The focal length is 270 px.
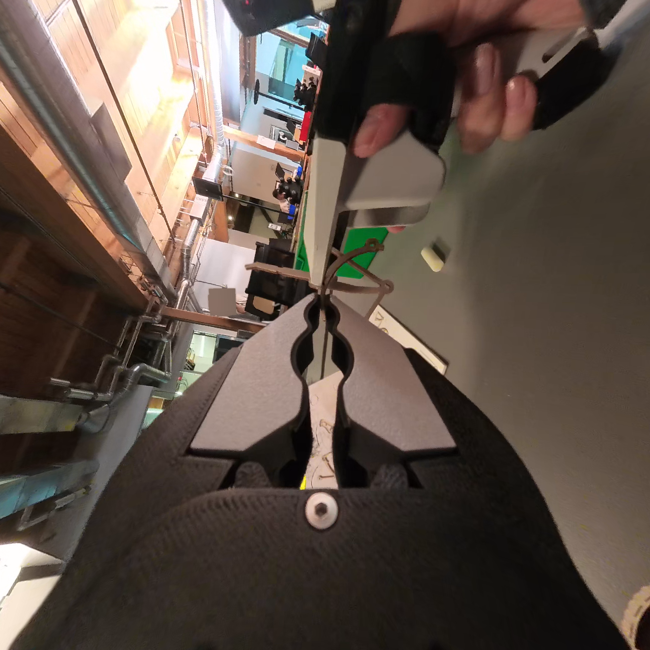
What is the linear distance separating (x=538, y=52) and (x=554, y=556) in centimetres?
18.8

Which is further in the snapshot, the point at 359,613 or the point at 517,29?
the point at 517,29

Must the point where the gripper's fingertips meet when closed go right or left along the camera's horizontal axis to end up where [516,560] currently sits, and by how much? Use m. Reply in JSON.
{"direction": "right", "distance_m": 0.031}

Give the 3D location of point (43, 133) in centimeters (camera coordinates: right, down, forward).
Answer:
(-223.7, -152.0, 216.5)

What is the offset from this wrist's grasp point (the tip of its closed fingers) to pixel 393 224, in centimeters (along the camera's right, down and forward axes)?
(4.1, -4.5, 1.1)

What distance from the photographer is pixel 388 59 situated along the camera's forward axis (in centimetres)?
10.8

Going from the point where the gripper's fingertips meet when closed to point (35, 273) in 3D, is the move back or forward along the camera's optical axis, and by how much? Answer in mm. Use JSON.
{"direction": "forward", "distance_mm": 2949}

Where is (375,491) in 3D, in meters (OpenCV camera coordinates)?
(0.010, 0.032, 0.053)

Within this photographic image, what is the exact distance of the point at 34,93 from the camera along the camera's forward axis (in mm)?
1903

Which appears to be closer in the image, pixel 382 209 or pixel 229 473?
pixel 229 473

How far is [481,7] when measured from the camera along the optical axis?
0.113 meters

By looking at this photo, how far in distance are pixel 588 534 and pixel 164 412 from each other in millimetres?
148

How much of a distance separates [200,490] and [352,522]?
3.2cm

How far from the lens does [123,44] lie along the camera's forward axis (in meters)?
3.435

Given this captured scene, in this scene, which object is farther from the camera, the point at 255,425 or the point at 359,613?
the point at 255,425

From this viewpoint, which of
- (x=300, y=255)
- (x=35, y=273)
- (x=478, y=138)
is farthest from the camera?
(x=35, y=273)

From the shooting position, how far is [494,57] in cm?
12.1

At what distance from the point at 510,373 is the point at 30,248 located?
4434mm

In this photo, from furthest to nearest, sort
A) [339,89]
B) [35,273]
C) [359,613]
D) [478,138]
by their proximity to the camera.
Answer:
[35,273] > [478,138] > [339,89] > [359,613]

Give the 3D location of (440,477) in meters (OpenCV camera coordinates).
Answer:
(0.025, 0.033, 0.059)

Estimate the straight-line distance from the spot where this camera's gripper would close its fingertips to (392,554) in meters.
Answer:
0.120

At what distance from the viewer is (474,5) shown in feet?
0.369

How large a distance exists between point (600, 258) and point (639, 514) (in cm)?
9.1

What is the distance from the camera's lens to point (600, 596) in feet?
0.298

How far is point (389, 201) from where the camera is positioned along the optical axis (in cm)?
12.6

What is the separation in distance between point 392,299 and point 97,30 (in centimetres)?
521.3

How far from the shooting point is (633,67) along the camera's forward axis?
0.369ft
